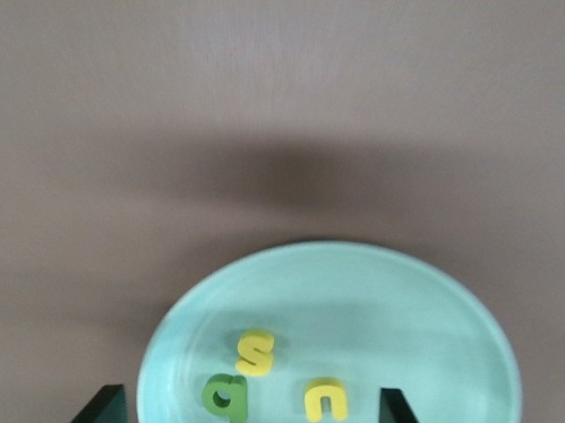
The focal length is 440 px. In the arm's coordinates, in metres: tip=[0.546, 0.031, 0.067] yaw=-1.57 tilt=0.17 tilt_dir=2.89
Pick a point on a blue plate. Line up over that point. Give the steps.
Blue plate: pixel (367, 317)
Where the gripper would land: (269, 318)
Error right in the picture ~ 0.050 m
Error up in the picture ~ 0.001 m
Picture right, in the arm's axes = (cos(yaw), sin(yaw)) = (cos(-1.57), sin(-1.57)) = (0.001, -1.000)
Picture up, in the arm's axes = (-sin(yaw), cos(yaw)) = (1.000, 0.001)
Move = error right * picture right + error up * picture up = 0.050 * (0.001, -1.000) + 0.001 * (1.000, 0.001) = (0.001, -0.050) m
Goal = tip + move = (0.546, 0.031) + (0.001, -0.050) = (0.547, -0.019) m
Distance to move = sqrt(0.001**2 + (-0.050)**2) = 0.050 m
Lined up before moving (within 0.02 m)? 0.050 >= 0.02, so no
